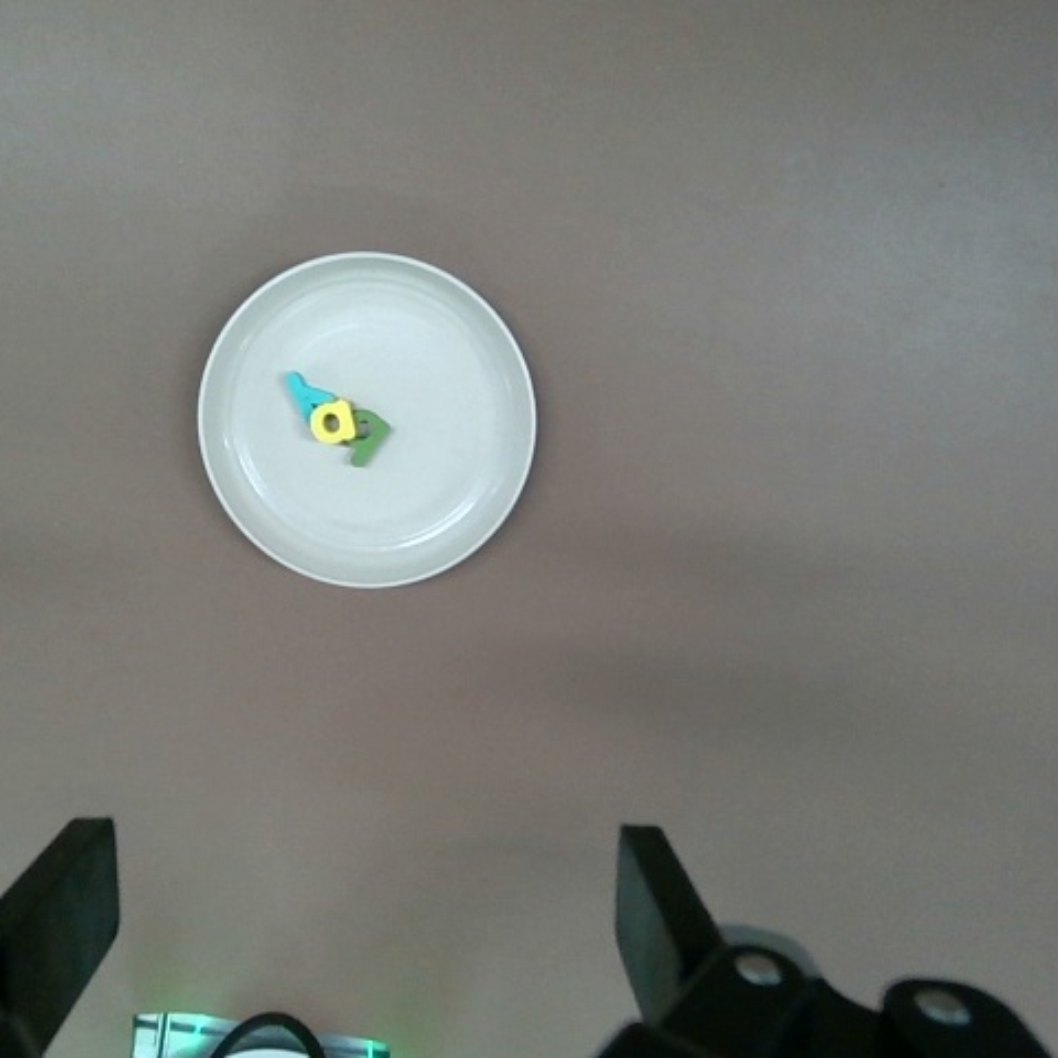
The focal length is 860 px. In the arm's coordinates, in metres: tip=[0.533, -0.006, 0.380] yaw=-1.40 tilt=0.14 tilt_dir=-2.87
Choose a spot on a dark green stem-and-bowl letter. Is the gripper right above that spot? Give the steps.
Dark green stem-and-bowl letter: at (366, 444)
Going straight down, the gripper lands at: (398, 476)
Error right in the image ≈ -0.019 m
Error up in the image ≈ 0.021 m
Image right, in the arm's axes = (cos(yaw), sin(yaw)) = (cos(-1.40), sin(-1.40)) = (0.170, -0.985)
Image up, in the arm's axes = (-sin(yaw), cos(yaw)) = (0.985, 0.170)
Move = error right × image right + error up × image up = -0.019 × (0.170, -0.985) + 0.021 × (0.985, 0.170) = (0.017, 0.022) m
New position = tip + move = (0.533, -0.006) + (0.017, 0.022) = (0.550, 0.016) m
Length of the move = √(0.017² + 0.022²) = 0.028 m
Lined up (within 0.02 m)? 0.028 ≥ 0.02, so no
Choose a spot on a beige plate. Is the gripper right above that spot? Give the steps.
Beige plate: at (448, 497)
Going straight down, the gripper lands at: (398, 476)
Error right in the image ≈ 0.031 m
Error up in the image ≈ -0.013 m
Image right, in the arm's axes = (cos(yaw), sin(yaw)) = (cos(-1.40), sin(-1.40)) = (0.170, -0.985)
Image up, in the arm's axes = (-sin(yaw), cos(yaw)) = (0.985, 0.170)
Move = error right × image right + error up × image up = 0.031 × (0.170, -0.985) + (-0.013) × (0.985, 0.170) = (-0.008, -0.033) m
New position = tip + move = (0.533, -0.006) + (-0.008, -0.033) = (0.525, -0.039) m
Length of the move = √((-0.008)² + (-0.033)²) = 0.034 m
Lined up (within 0.02 m)? 0.034 ≥ 0.02, so no
